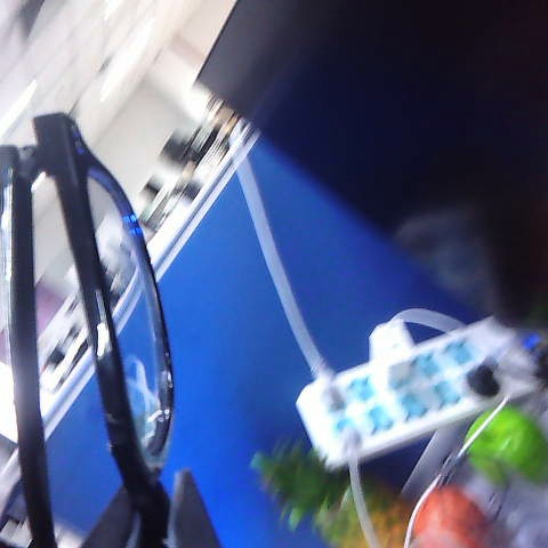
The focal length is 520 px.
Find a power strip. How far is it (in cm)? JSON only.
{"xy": [395, 399], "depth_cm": 63.1}
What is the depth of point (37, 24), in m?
3.58
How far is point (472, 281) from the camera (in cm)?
42.7
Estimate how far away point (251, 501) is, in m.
0.66
